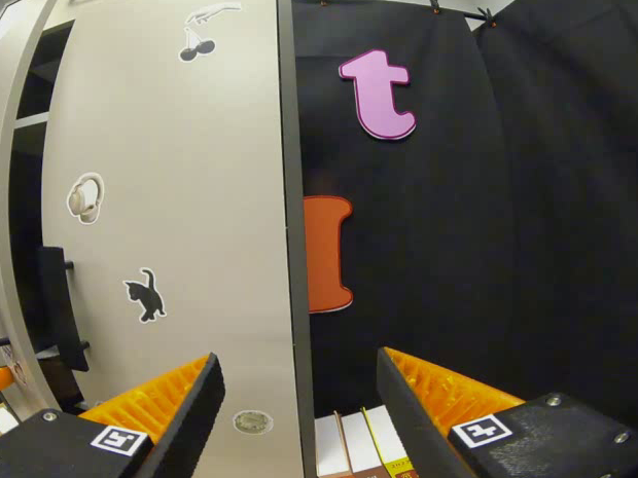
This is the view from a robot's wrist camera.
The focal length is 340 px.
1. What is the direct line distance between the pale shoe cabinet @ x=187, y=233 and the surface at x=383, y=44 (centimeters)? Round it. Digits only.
85
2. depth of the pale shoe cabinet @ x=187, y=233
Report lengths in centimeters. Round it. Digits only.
28
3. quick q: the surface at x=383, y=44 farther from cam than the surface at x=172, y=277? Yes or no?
yes
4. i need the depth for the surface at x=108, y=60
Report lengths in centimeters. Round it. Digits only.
25
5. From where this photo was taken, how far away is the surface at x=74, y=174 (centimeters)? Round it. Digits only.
26
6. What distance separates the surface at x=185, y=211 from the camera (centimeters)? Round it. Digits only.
28
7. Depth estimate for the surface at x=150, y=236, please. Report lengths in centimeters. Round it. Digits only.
28
